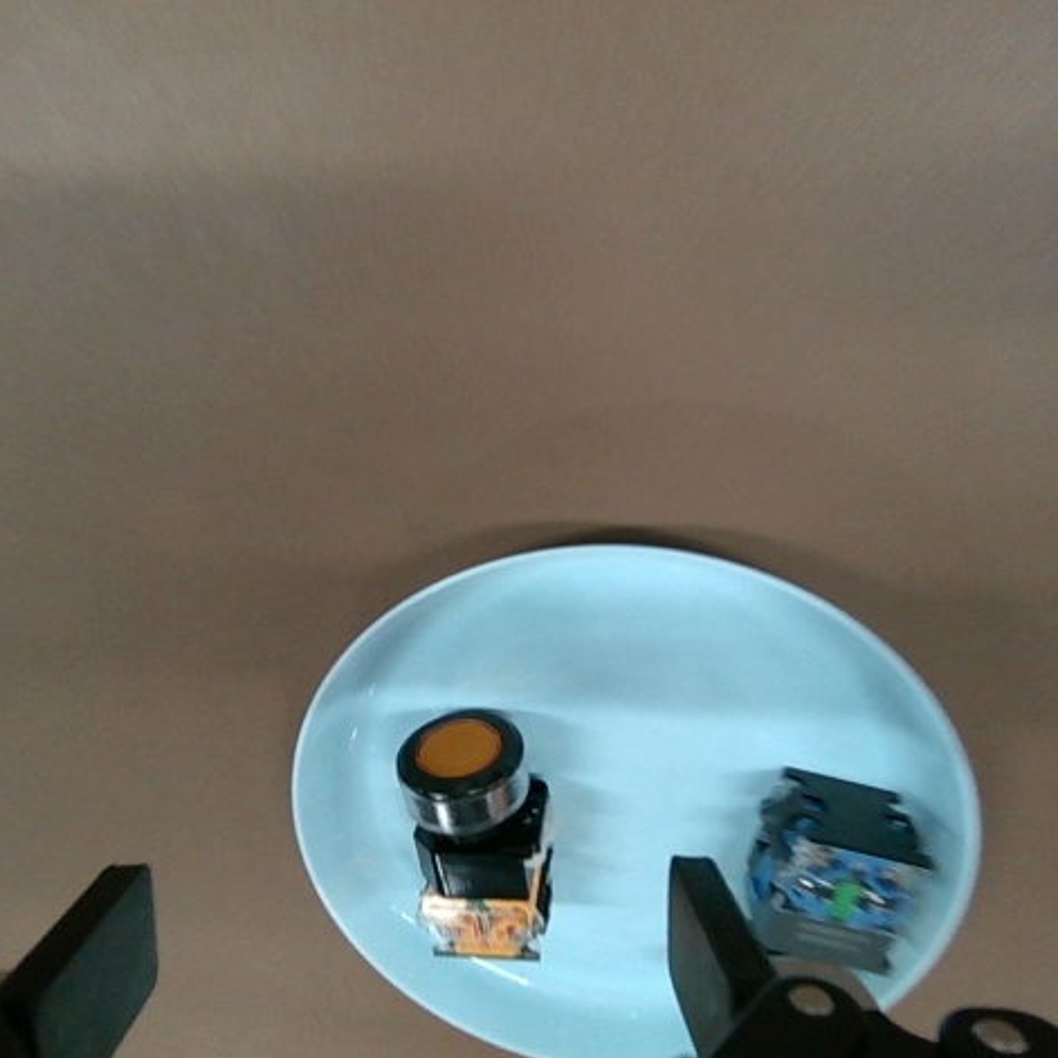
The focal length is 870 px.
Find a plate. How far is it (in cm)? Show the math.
Pixel: (661, 675)
Edge pixels: (319, 895), (941, 708)
Span in pixels = sqrt((941 - 319)^2 + (895 - 708)^2) = 650 px
Actual span: about 18.1 cm
Distance from the camera = focal length * actual span / span in pixels = 870 * 18.1 / 650 = 24.2 cm
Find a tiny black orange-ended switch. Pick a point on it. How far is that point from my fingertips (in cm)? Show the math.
Where the fingertips would meet: pixel (417, 877), depth: about 16.4 cm
Tiny black orange-ended switch: pixel (477, 807), depth: about 22.2 cm
Ahead = object depth - fingertip depth = 22.2 - 16.4 = 5.8 cm
Right of the fingertips: about 1.2 cm
Down from the fingertips: about 0.4 cm
Straight-line distance = sqrt(ahead^2 + right^2 + down^2) = sqrt(5.8^2 + 1.2^2 + 0.4^2) = 5.9 cm
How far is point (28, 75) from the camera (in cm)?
19.9
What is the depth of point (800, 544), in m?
0.213
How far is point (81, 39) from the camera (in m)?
0.194
